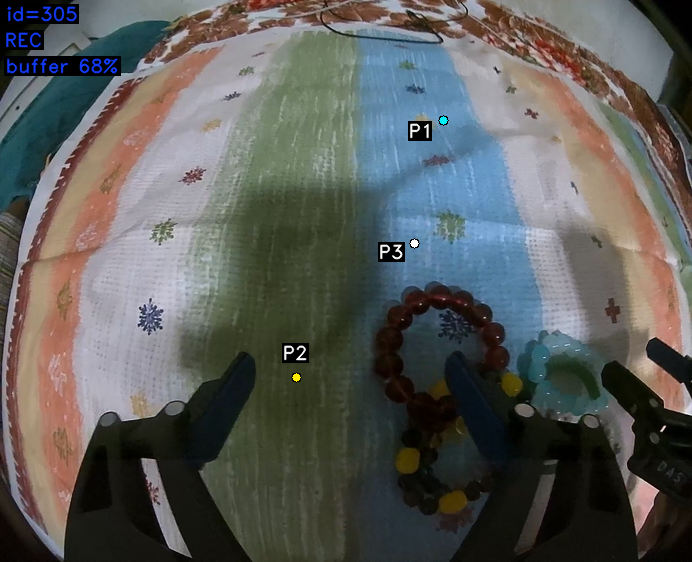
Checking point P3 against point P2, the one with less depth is point P2.
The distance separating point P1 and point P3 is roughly 13.5 centimeters.
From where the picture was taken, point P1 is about 19.1 centimeters away.
